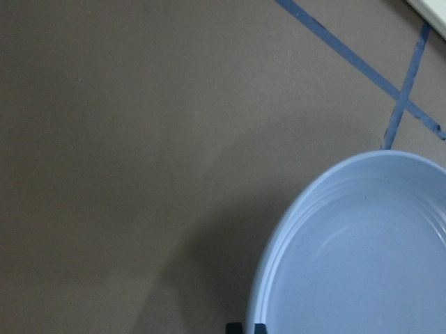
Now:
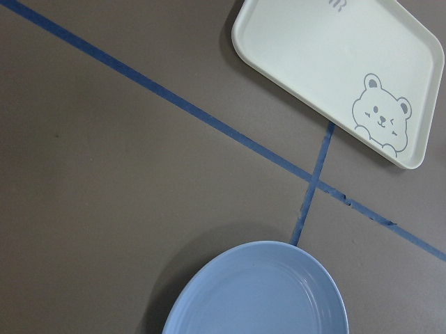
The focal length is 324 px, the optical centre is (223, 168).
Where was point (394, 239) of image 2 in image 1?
out of view
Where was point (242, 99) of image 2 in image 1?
out of view
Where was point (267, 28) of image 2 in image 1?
out of view
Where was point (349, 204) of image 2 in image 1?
[443, 139]
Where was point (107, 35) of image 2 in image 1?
out of view
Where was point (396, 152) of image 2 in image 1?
out of view
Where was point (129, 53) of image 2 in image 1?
out of view
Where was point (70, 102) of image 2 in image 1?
out of view
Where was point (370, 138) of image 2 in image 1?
out of view
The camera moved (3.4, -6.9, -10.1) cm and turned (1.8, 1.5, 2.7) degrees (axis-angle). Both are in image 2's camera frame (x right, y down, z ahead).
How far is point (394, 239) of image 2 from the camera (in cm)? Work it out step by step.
Match in image 1: out of view, so can't triangulate
Depth by eye ≈ 41.4 cm
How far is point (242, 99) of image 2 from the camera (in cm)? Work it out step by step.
Match in image 1: out of view, so can't triangulate
Depth by eye ≈ 34.6 cm
